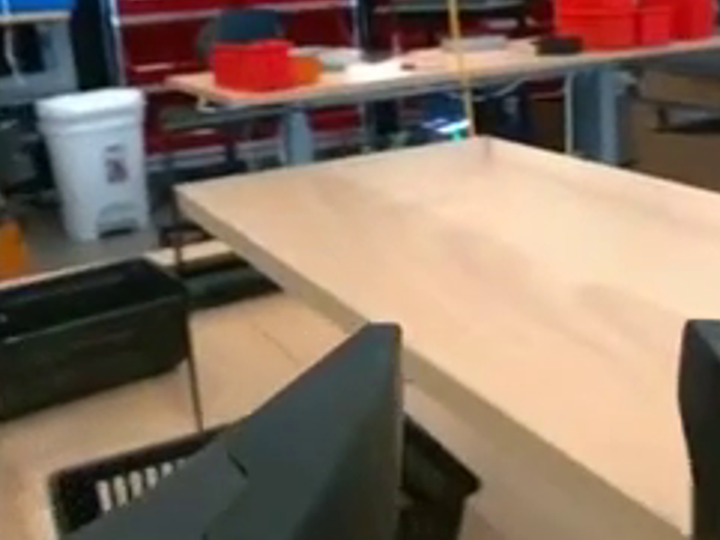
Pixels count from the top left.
If something struck the white trash bin at (x=94, y=117) on its left as seen in the photo, would the white trash bin at (x=94, y=117) move toward the middle or the edge of the frame?
[A] the edge [B] the middle
Answer: B
Suppose the picture is rotated 270 degrees clockwise. Is the white trash bin at (x=94, y=117) then in the top or bottom half?
[A] bottom [B] top
Answer: A
